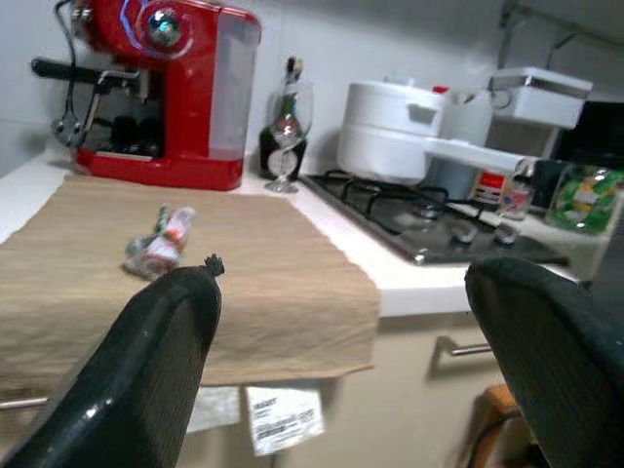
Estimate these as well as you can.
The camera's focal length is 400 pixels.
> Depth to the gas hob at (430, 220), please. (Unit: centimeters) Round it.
Around 61 cm.
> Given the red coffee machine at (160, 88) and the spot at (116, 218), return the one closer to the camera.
The spot at (116, 218).
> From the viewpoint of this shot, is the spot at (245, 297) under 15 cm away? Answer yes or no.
No.
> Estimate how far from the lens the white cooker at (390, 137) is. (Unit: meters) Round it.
Around 0.69 m.
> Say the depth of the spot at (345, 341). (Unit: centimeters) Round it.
Around 36 cm.
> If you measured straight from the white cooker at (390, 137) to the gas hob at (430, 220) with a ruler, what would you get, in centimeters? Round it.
Around 18 cm.
